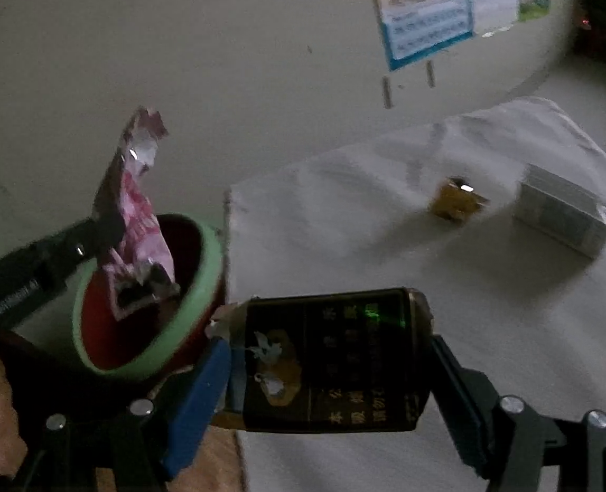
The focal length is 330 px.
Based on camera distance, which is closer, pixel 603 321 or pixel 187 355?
pixel 603 321

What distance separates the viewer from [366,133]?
741mm

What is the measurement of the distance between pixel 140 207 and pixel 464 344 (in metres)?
0.261

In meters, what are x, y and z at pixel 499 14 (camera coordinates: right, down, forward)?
(0.635, -0.798, 0.731)

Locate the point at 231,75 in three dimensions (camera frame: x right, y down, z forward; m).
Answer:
(-0.126, -0.292, 0.493)

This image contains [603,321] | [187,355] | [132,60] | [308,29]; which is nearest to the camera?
[603,321]

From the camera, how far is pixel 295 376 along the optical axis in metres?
0.105

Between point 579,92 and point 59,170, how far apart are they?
194.4 centimetres

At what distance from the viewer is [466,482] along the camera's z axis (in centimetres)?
16.6

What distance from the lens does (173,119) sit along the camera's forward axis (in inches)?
18.88

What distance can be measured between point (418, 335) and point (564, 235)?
261 millimetres

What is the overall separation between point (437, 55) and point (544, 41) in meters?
0.915

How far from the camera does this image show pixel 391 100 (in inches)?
28.43

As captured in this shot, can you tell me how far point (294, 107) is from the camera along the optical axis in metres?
0.597

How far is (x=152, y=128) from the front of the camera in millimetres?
174

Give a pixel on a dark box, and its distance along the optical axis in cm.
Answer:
(335, 358), 10.4 cm

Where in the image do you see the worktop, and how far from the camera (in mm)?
(488, 348), 223 mm

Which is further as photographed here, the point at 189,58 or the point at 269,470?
the point at 189,58

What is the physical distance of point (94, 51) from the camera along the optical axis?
34.0cm
